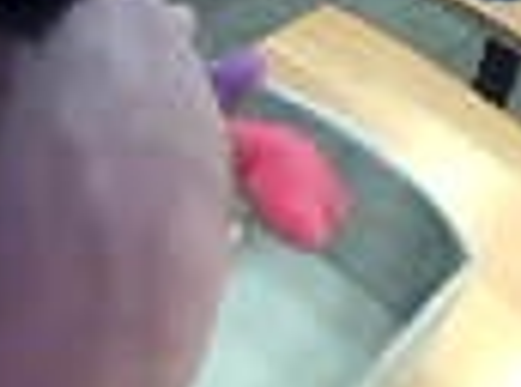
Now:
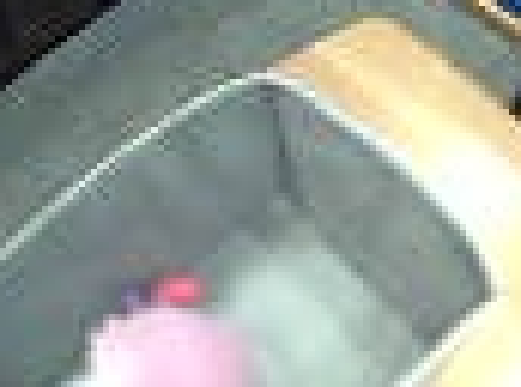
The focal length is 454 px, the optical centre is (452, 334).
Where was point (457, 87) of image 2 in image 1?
[416, 70]
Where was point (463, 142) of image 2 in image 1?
[427, 121]
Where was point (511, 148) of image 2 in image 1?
[477, 124]
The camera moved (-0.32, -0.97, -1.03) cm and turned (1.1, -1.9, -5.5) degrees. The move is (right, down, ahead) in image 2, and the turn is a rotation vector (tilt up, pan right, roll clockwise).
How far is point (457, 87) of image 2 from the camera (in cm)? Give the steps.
In image 1: (416, 70)
Lens distortion: too large to triangulate
Estimated depth ≈ 49.9 cm
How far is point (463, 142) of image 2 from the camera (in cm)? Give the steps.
In image 1: (427, 121)
Lens distortion: too large to triangulate
Estimated depth ≈ 47.4 cm
